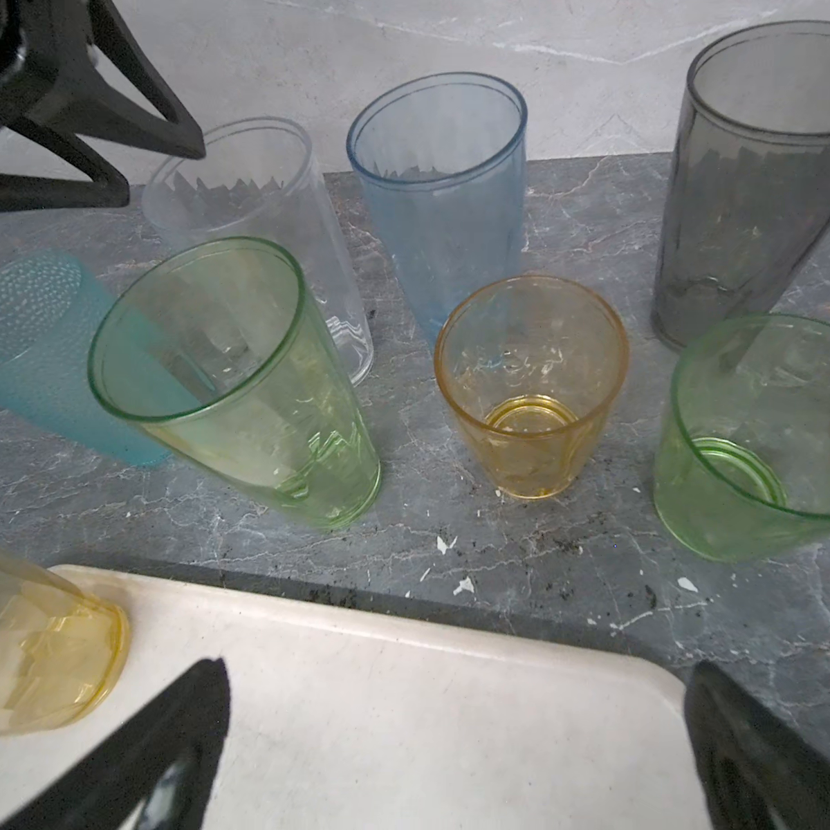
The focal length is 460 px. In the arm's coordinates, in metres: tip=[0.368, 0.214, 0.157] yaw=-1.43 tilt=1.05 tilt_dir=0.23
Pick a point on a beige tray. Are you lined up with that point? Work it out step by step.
Beige tray: pixel (395, 719)
Spot straight below the gripper: (508, 717)
Offset right in the image: about -0.054 m
Offset up in the image: about 0.000 m
Image right, in the arm's axes = (cos(yaw), sin(yaw)) = (cos(-1.43), sin(-1.43)) = (0.140, -0.990)
Image up, in the arm's axes = (-sin(yaw), cos(yaw)) = (0.990, 0.140)
Move = offset right * image right + offset up * image up = -0.054 * (0.140, -0.990) + 0.000 * (0.990, 0.140) = (-0.008, 0.053) m
New position = tip + move = (0.368, 0.214) + (-0.008, 0.053) = (0.360, 0.267) m
Distance to move = sqrt((-0.008)^2 + 0.053^2) = 0.054 m
Lined up (within 0.02 m)? 0.054 >= 0.02, so no
